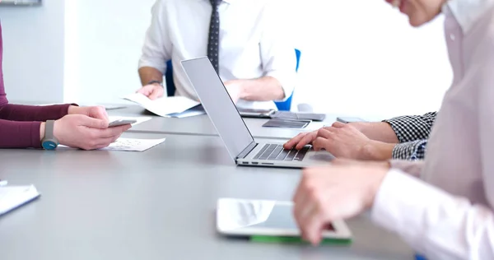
The overall length of the laptop works out to thirty-four centimetres.
As the crow flies, the checkered shirt sleeve seen at x=412, y=127 to the white tablet seen at x=266, y=220 is seventy-five centimetres.
Taking its longest dimension, the white tablet measures about twenty-one centimetres.
Of the two, the white tablet and the laptop, the farther is the laptop.
The actual distance between the white paper on table seen at x=130, y=145 and the laptop keyboard seen at x=281, y=153 is close to thirty-four centimetres.
From where the picture was taken, the laptop keyboard is about one hundred eighty-six centimetres away.
